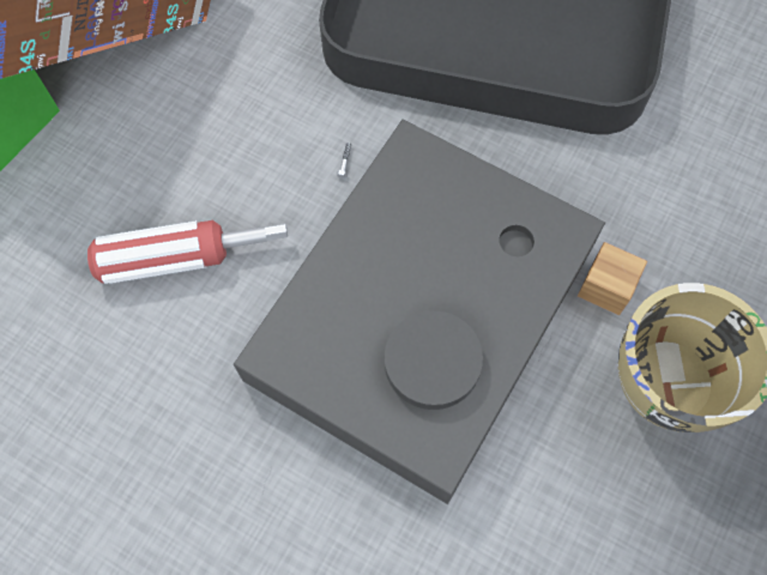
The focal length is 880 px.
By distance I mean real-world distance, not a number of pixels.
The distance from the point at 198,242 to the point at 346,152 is 8.9 centimeters.
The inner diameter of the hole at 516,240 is 1.6 centimeters.
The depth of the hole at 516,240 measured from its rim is 0.6 centimeters.
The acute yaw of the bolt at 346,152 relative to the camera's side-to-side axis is 80 degrees.
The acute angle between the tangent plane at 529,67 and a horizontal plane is 0 degrees.
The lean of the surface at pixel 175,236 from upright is 82 degrees.
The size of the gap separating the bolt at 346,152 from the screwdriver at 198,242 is 3.9 centimeters.
